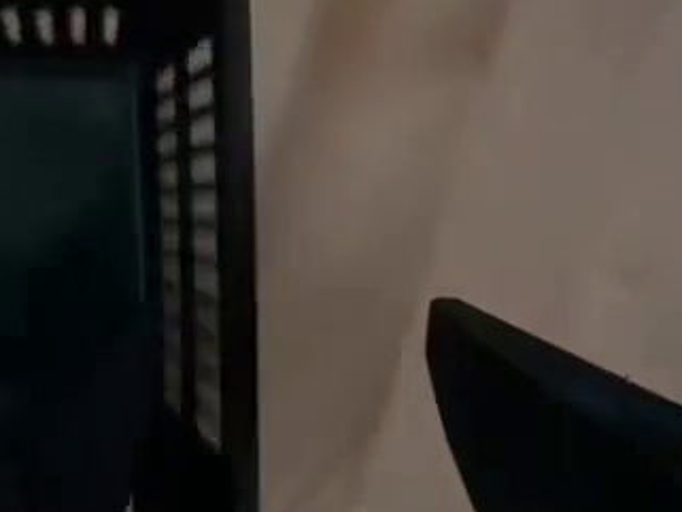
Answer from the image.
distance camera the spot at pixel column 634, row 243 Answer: 8.1in.
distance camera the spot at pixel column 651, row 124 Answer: 8.1in.
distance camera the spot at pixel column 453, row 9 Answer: 7.2in.
